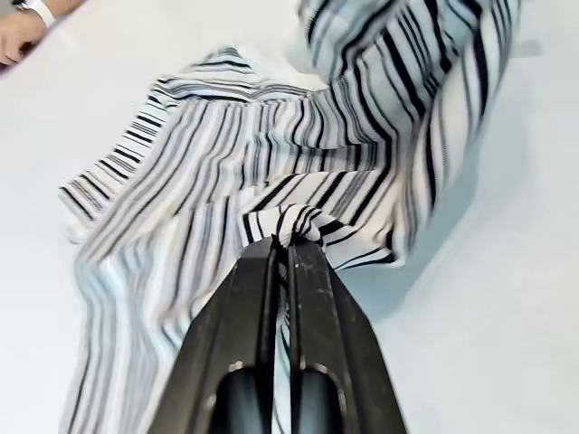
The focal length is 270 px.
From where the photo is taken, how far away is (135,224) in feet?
0.523

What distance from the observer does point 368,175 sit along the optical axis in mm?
140

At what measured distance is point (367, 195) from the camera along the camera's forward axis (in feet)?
0.435

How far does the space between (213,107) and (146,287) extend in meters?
0.143

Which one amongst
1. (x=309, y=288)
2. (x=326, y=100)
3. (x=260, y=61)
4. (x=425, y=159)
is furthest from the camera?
(x=260, y=61)

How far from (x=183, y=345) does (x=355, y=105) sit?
14.1 centimetres

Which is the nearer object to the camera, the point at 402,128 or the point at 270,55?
the point at 402,128

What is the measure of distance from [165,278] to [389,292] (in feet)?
0.347

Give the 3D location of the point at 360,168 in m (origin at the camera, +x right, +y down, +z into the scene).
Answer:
(0.037, -0.033, 0.144)

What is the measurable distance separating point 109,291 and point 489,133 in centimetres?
21.9

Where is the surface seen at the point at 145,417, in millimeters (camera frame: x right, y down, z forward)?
(-61, 78, 114)

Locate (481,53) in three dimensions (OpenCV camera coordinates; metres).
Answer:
(0.074, -0.069, 0.106)

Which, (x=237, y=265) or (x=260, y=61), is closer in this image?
(x=237, y=265)

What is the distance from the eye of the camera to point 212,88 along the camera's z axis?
8.64 inches

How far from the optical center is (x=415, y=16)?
4.70 inches

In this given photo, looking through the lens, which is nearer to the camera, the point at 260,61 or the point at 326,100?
the point at 326,100

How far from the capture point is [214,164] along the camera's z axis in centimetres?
17.5

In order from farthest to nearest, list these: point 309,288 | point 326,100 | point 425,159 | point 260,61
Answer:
1. point 260,61
2. point 326,100
3. point 425,159
4. point 309,288

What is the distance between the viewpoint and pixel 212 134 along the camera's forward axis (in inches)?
7.56

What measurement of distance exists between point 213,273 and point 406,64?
5.34 inches

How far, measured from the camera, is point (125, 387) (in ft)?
0.402

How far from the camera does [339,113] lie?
6.05 inches

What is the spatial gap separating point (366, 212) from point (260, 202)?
0.177 feet
